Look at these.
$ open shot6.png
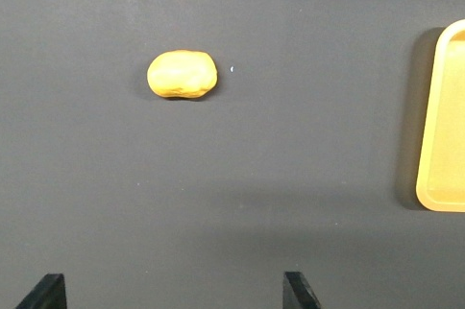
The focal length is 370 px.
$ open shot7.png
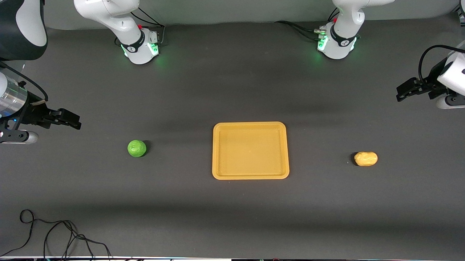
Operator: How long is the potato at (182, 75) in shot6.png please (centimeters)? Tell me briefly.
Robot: 9.5 cm.
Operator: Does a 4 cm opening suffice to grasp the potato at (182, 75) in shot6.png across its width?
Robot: no
